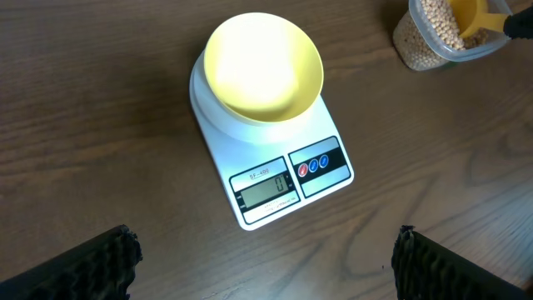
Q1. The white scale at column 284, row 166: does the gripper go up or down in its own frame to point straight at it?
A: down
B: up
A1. A

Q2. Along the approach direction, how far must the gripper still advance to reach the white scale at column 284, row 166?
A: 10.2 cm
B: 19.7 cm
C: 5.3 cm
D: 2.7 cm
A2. B

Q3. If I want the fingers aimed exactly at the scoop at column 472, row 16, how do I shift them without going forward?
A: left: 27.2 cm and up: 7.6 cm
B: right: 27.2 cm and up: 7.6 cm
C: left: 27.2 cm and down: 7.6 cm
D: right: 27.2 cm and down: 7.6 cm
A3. B

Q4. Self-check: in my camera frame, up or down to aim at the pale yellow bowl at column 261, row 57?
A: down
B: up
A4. B

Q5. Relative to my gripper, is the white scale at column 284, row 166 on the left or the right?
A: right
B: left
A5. A

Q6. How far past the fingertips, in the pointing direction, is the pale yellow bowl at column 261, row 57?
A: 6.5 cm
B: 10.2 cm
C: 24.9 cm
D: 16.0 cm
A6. C

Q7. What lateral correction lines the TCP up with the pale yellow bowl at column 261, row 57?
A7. Left: 0.7 cm

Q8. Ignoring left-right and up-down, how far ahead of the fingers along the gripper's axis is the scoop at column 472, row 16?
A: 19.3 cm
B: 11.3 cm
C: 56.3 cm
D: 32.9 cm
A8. D

